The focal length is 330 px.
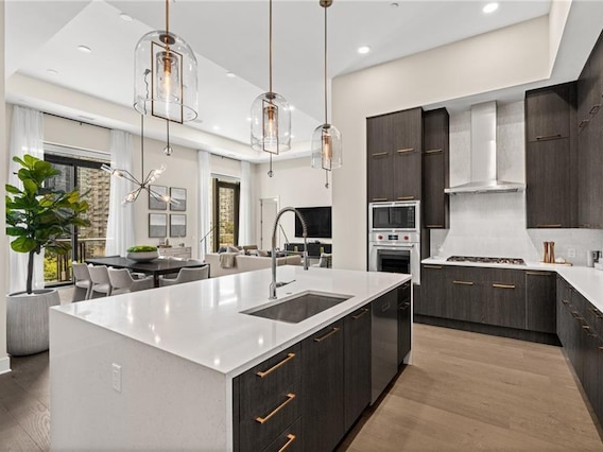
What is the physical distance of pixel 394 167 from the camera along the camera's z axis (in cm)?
423

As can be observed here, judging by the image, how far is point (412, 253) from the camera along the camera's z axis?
13.4 feet

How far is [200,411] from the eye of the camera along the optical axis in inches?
42.8

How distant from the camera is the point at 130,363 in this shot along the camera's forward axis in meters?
1.31

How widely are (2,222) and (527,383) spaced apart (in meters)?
4.71

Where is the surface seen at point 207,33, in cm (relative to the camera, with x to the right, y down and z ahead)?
(-100, -206, 351)

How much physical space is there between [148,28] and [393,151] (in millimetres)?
3293

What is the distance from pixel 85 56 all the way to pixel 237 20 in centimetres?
261

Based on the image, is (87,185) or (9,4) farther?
(87,185)

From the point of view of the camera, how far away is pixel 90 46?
4238 millimetres

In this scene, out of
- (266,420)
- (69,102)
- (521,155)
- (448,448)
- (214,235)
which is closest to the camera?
(266,420)

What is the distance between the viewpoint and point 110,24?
377 cm

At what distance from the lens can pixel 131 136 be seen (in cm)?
708

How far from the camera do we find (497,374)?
2787 mm

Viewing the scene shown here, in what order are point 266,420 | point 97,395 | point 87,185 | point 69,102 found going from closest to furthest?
1. point 266,420
2. point 97,395
3. point 69,102
4. point 87,185

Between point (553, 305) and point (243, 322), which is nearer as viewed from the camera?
point (243, 322)

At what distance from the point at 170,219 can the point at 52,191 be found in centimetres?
438

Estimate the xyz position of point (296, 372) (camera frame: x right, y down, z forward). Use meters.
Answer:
(-0.02, 0.61, 1.36)

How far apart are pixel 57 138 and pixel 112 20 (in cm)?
339

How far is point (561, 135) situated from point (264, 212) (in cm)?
797

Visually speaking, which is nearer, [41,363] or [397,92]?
[41,363]

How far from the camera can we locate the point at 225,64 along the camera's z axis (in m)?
4.15

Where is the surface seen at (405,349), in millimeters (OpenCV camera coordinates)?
(898, 1070, 2803)
